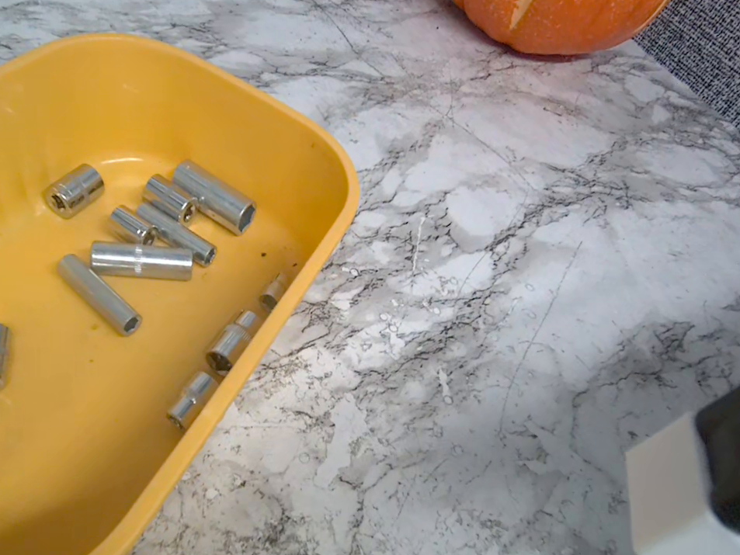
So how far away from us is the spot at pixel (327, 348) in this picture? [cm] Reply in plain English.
The spot at pixel (327, 348) sits 25.5 centimeters from the camera.
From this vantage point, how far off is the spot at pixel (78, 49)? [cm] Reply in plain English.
The camera sees the spot at pixel (78, 49) at a depth of 23.9 centimeters.
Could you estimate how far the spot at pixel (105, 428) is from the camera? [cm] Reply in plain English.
Relative to the camera, the spot at pixel (105, 428) sits at a depth of 18.9 centimeters.
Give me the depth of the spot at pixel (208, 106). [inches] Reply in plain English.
In camera coordinates, the spot at pixel (208, 106) has a depth of 10.5 inches.
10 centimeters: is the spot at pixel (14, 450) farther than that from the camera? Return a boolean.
True
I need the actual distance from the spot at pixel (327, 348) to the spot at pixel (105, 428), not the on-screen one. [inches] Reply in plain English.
The direct distance between the spot at pixel (327, 348) and the spot at pixel (105, 428) works out to 4.3 inches.
